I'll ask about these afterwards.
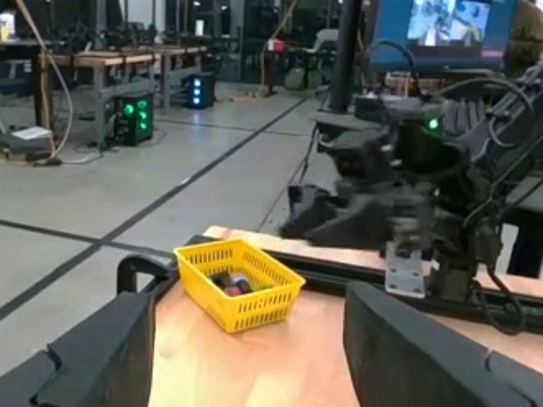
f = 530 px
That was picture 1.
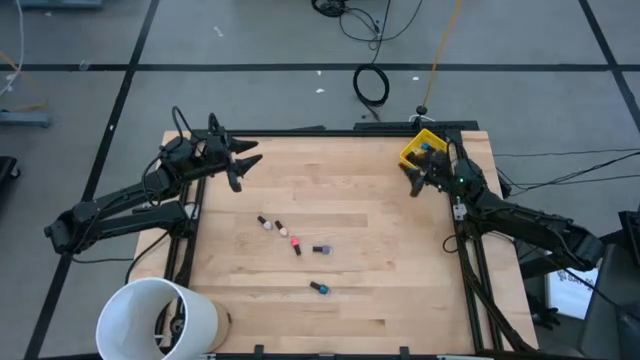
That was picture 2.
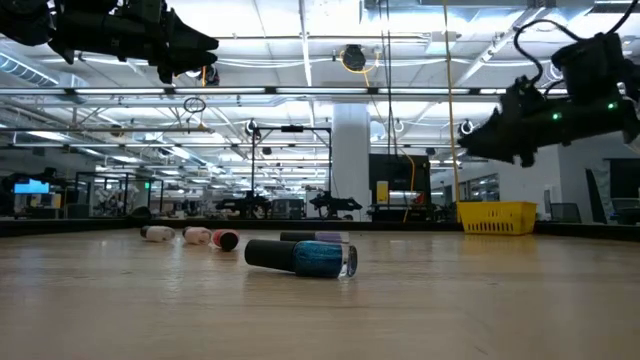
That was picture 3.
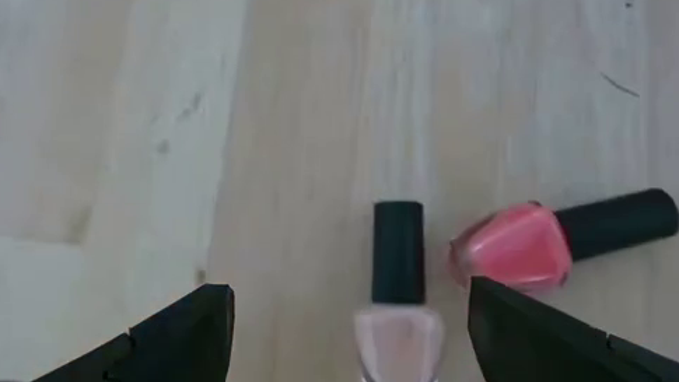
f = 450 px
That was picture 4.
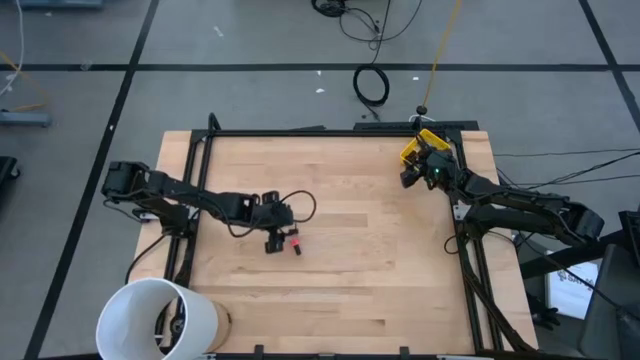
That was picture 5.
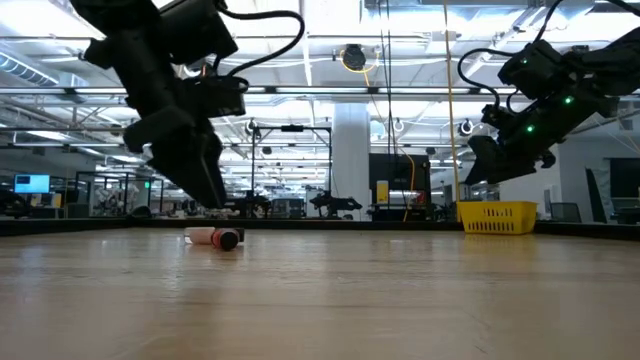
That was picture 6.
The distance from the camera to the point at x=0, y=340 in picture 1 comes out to 1.94 metres.
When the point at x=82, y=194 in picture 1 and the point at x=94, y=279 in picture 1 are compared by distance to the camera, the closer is the point at x=94, y=279 in picture 1.
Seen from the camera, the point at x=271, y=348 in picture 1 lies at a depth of 0.61 metres.
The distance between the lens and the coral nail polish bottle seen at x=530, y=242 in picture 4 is 0.13 metres.
